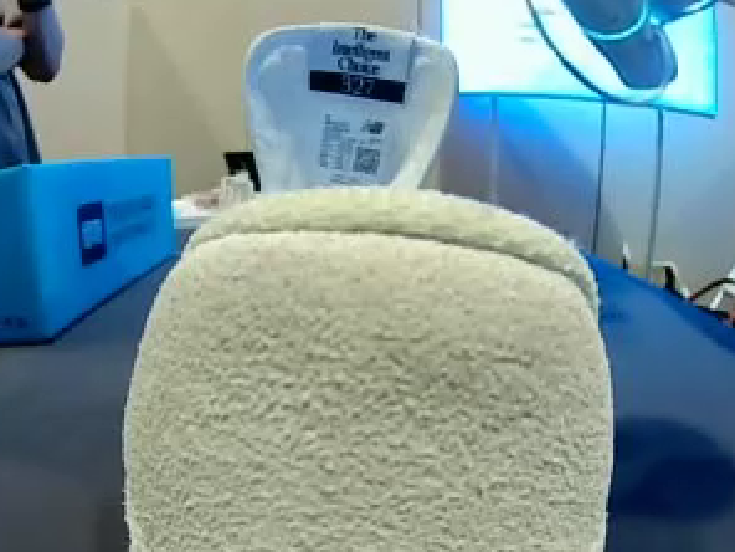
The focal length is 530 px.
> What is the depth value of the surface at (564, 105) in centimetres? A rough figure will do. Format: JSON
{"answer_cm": 207}
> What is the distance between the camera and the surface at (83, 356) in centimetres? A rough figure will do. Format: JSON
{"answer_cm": 33}
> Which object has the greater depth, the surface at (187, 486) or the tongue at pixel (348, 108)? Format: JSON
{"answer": "tongue at pixel (348, 108)"}
